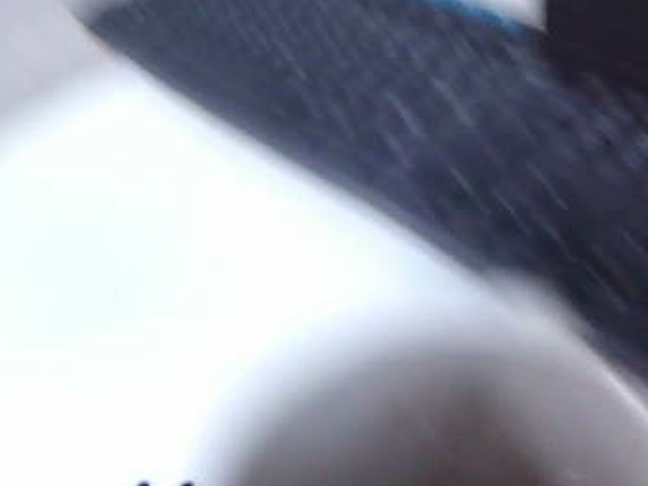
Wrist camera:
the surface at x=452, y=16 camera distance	423 mm
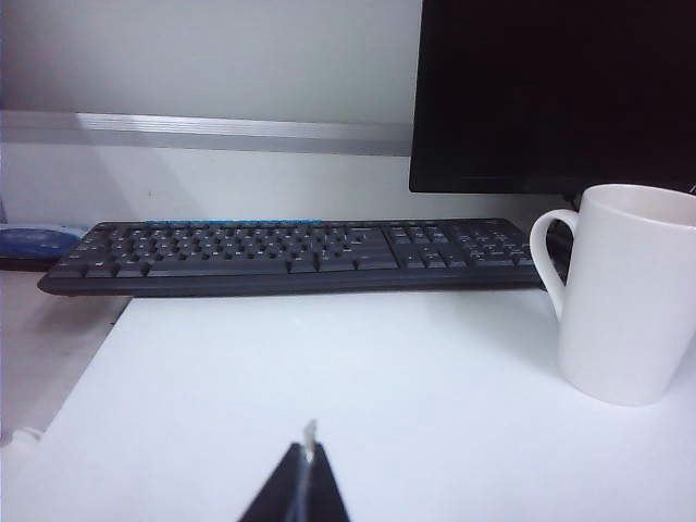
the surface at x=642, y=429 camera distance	293 mm
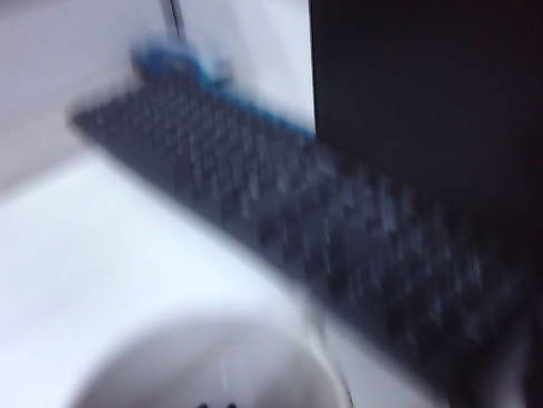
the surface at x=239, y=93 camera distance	495 mm
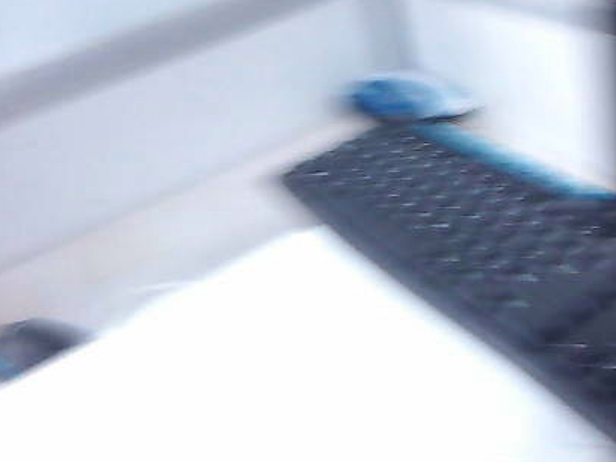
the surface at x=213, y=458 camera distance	365 mm
